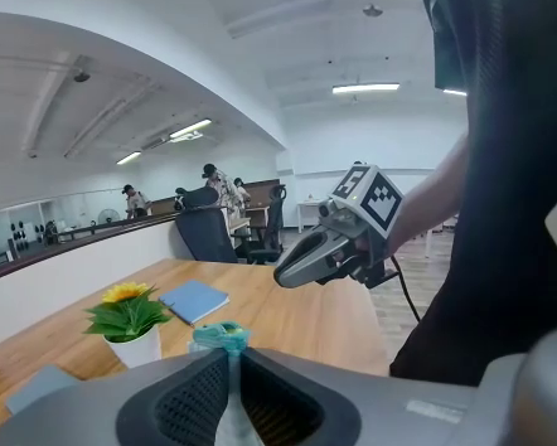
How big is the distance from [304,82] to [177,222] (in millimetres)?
3649

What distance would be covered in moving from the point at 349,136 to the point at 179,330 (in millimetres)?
4473

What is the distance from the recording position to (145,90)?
243.5 cm

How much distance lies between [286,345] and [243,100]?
276.2cm

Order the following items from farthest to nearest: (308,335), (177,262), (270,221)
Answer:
(270,221) → (177,262) → (308,335)

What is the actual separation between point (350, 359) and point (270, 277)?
41.4 cm

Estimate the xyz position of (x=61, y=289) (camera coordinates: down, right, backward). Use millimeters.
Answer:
(218, -786, -387)

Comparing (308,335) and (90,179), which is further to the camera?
(90,179)

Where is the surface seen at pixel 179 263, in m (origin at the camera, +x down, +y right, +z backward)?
(0.197, -0.487, -0.841)

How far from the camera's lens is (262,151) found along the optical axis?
445.7 centimetres

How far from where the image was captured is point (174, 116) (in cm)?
372.8

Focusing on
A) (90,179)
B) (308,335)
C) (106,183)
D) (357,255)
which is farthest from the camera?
(106,183)

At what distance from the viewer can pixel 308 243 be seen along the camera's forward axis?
0.954 feet

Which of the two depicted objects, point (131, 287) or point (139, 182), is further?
point (139, 182)

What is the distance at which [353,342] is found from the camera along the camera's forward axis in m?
0.36

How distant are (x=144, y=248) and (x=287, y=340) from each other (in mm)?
845

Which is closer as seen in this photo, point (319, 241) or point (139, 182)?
point (319, 241)

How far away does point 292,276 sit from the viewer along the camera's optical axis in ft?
0.79

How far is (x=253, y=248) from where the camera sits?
2.15m

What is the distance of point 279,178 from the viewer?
4399 mm

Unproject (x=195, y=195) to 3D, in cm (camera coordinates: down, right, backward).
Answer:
(-18.6, -52.0, -114.8)

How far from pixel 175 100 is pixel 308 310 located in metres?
4.18

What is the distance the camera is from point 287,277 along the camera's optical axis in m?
0.24
